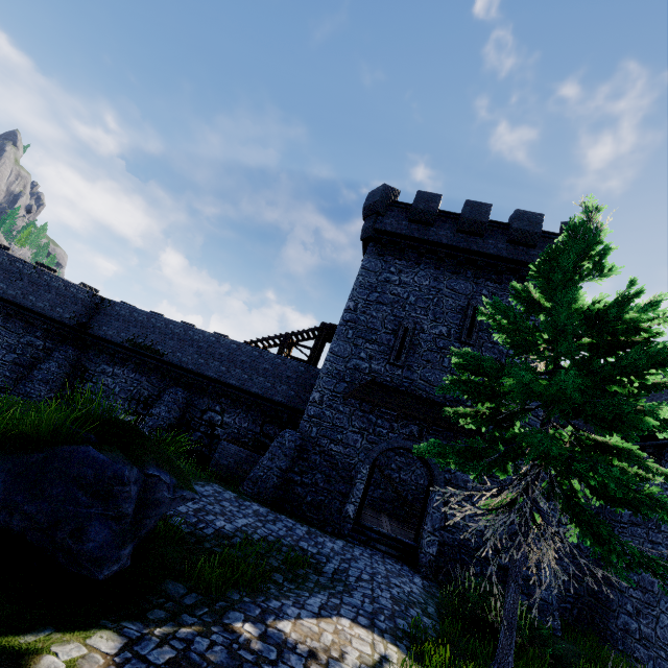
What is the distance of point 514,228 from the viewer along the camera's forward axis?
1656 cm

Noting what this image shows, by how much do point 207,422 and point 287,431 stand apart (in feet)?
22.1

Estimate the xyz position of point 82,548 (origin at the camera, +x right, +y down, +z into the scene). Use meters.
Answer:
(-3.10, 2.65, 4.12)

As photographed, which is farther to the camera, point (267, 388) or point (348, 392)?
point (267, 388)

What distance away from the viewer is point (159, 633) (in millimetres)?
4008

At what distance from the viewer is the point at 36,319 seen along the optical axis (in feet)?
68.9

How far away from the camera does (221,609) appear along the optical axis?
5.07 metres

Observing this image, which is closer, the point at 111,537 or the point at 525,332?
the point at 111,537

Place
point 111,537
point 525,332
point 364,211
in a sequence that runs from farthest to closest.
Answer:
1. point 364,211
2. point 525,332
3. point 111,537

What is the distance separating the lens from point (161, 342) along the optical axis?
2095 centimetres

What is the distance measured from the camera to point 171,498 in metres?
5.70

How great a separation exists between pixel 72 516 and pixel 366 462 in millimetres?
11460

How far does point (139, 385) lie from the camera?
20.6 m

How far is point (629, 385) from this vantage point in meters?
6.69

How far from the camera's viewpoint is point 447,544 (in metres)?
12.9

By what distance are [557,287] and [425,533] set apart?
35.5ft

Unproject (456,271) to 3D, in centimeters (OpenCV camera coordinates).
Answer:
(621, -314, 1691)

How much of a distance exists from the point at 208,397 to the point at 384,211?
48.4 feet

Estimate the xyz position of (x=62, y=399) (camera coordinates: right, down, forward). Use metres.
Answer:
(-16.94, 4.06, 20.81)

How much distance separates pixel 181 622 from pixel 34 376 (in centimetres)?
2213

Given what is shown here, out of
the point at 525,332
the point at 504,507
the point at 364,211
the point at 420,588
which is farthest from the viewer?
the point at 364,211

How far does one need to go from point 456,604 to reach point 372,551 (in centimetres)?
348

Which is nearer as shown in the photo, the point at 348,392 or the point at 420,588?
the point at 420,588
